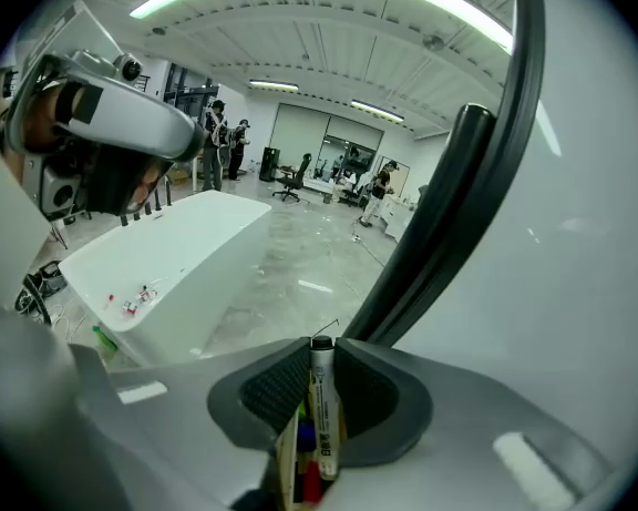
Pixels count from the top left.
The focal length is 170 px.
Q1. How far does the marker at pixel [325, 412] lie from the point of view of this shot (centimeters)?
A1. 9.3 centimeters.

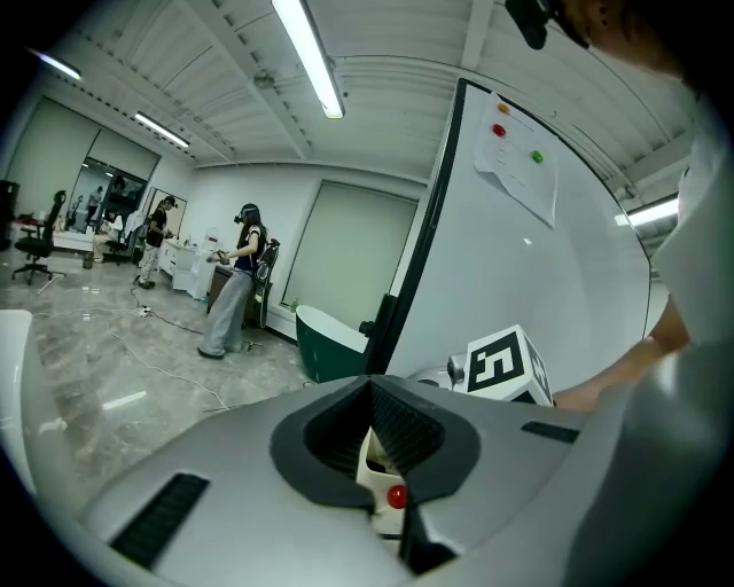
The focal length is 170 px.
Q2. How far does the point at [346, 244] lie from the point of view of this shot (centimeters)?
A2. 236.2 centimeters.

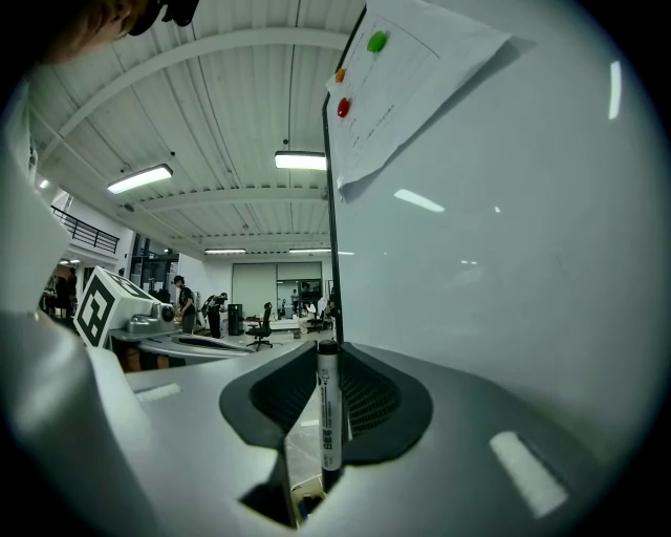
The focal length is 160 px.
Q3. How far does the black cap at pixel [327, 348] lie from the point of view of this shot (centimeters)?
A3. 10.1 centimeters.

